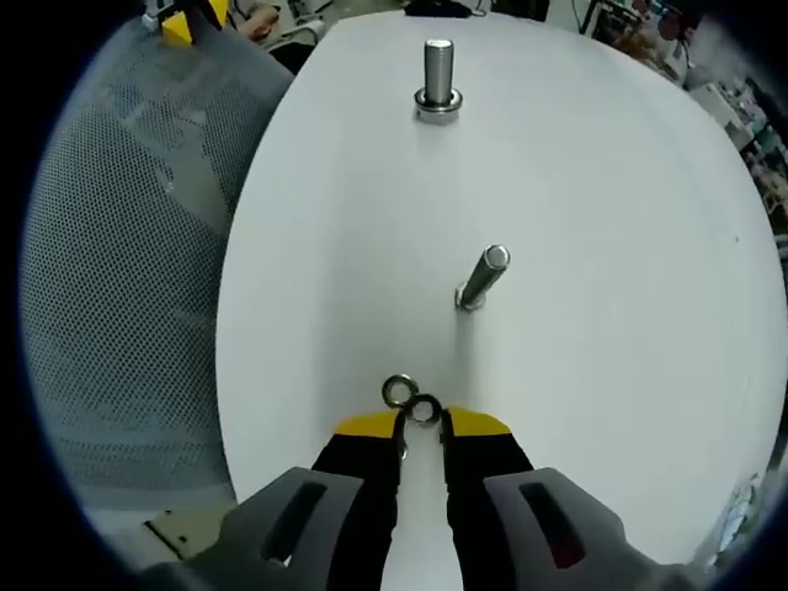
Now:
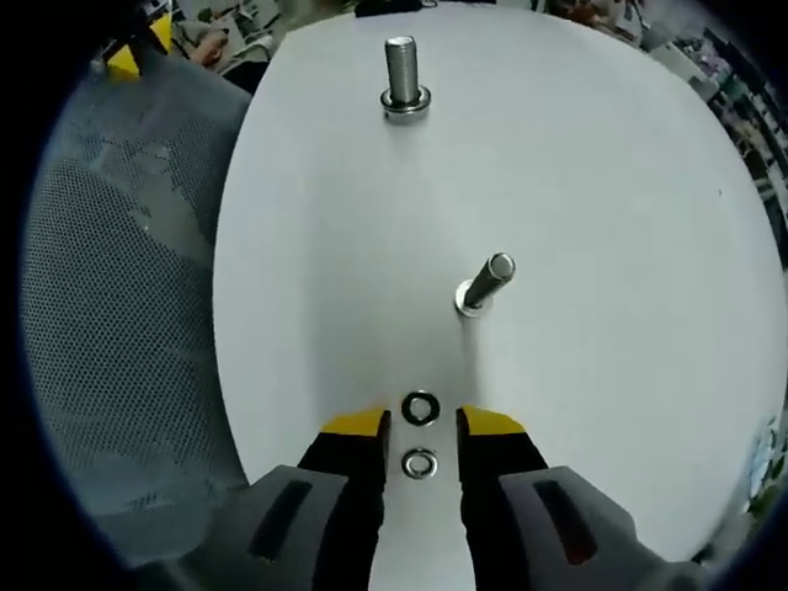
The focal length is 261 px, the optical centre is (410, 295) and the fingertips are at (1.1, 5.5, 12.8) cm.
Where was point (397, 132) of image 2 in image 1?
[426, 129]
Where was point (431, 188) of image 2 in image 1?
[450, 185]
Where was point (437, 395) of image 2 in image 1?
[422, 384]
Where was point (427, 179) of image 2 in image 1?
[448, 176]
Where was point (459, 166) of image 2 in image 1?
[480, 169]
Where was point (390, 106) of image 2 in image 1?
[423, 104]
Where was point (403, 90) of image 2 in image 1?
[436, 90]
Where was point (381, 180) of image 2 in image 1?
[403, 171]
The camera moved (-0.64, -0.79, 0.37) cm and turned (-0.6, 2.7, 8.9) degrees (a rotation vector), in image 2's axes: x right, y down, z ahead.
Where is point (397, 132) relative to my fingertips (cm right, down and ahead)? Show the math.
Same point in image 1: (426, 129)
Lens distortion: too large to triangulate
Depth: about 16.4 cm
Right of the camera: about -1.0 cm
Down from the camera: about -12.0 cm
From the fingertips = (right, down, depth) - fingertips = (-1.0, -12.0, 16.4) - (1.1, 5.5, 12.8) = (-2.1, -17.5, 3.6) cm
Between the fingers? no
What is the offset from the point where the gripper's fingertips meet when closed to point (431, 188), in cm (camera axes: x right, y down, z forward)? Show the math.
Same point in image 1: (450, 185)
Lens distortion: small
Corrected for the turn = (450, 185) rotated by (0.6, -2.7, -8.9) degrees = (420, 178)
Shift in x = 420 - 431 = -11 px
Pixels from centre = 420 - 410 = 10 px
Depth = (focal length * move right - pixels from centre * move ahead) / shift = (261 * (-0.64) - 10 * 0.37) / (-11) = (-167.04 - 3.7) / (-11) = -170.74 / (-11) = 15.5 cm
Right of the camera: about 1.3 cm
Down from the camera: about -6.8 cm
From the fingertips = (right, down, depth) - fingertips = (1.3, -6.8, 15.5) - (1.1, 5.5, 12.8) = (0.2, -12.3, 2.7) cm
Between the fingers? no
